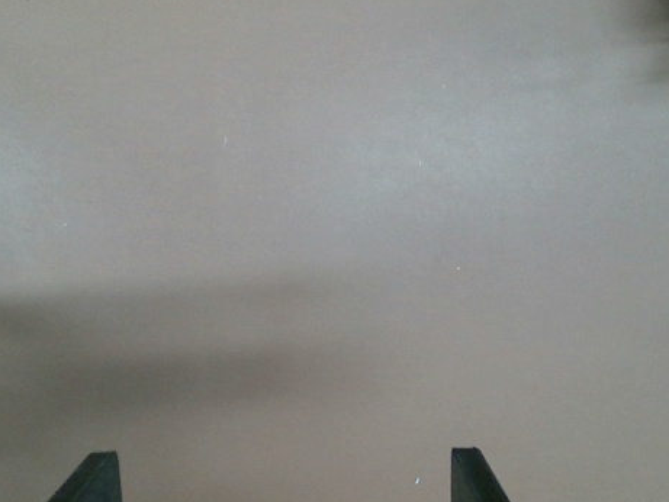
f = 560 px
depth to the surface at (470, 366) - 57.6 cm.
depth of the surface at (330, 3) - 54.7 cm.
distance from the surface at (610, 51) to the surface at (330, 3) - 27.6 cm.
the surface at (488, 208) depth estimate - 56.2 cm.
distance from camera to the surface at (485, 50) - 54.8 cm.
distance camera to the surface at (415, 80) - 55.2 cm.
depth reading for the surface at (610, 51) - 54.6 cm.
